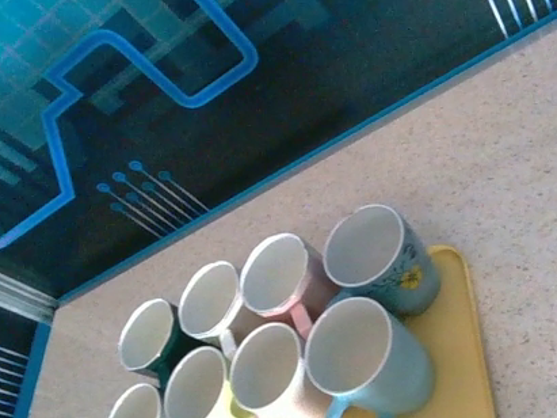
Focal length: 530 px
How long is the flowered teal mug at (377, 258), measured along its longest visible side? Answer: 0.115 m
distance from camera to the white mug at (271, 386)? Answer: 0.475 m
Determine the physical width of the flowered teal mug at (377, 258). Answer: 0.074 m
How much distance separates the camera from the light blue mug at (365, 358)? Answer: 0.425 m
